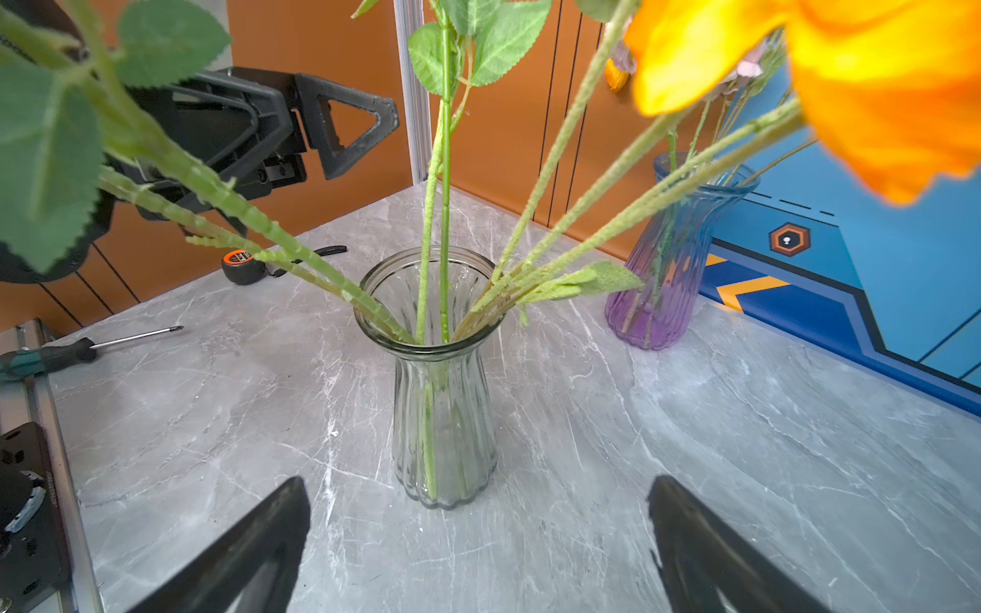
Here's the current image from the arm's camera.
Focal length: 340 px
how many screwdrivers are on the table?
One

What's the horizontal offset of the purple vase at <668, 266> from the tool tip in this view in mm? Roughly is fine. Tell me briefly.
232 mm right, approximately.

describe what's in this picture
A clear glass vase and a purple one hold artificial-looking flowers on a grey marbled tabletop, with tools and black mechanical parts to the left and orange and blue panels behind.

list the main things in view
Vases with flowers, screwdriver, tape measure, robot gripper

